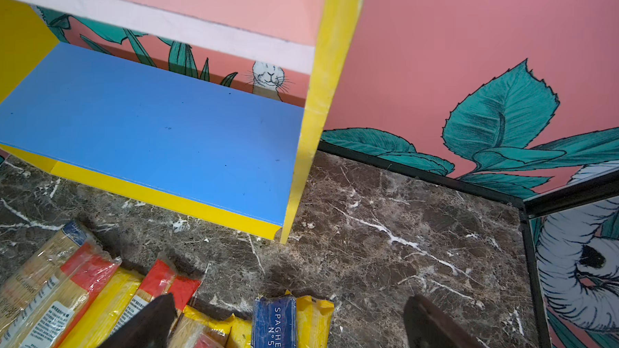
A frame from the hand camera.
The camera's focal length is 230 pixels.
horizontal and vertical fingertip correction for the yellow packet at [315, 310] (cm; positive means left and down): -4.5, 28.7
